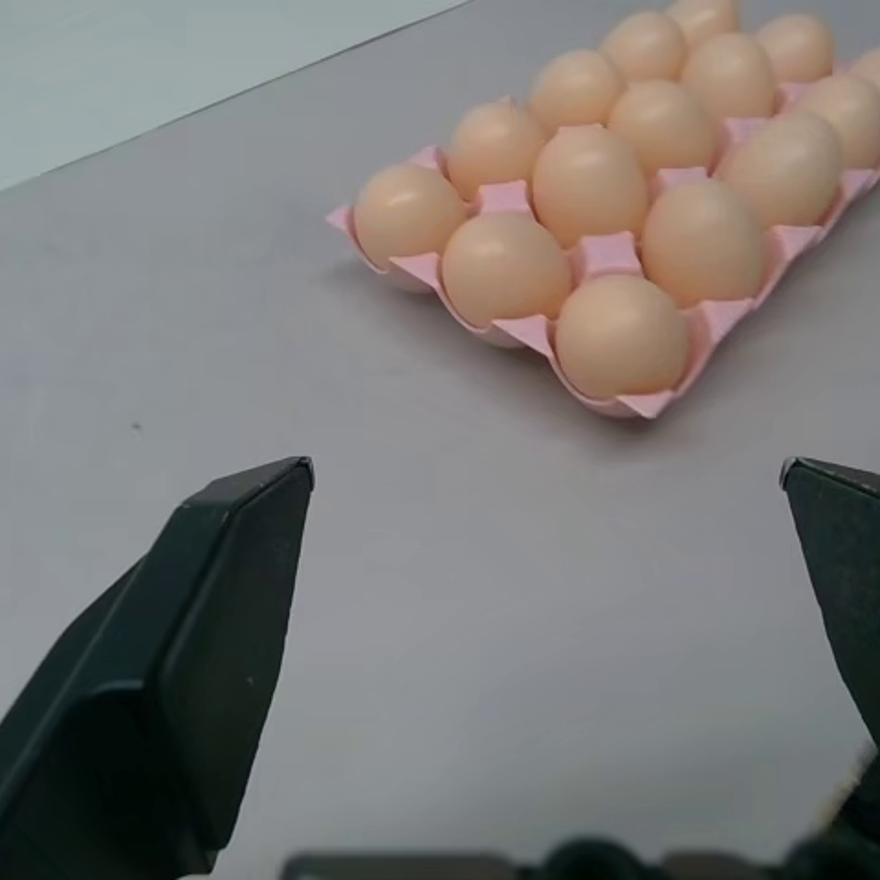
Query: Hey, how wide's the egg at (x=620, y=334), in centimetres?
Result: Around 3.9 cm.
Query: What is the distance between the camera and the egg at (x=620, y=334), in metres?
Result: Around 0.206 m.
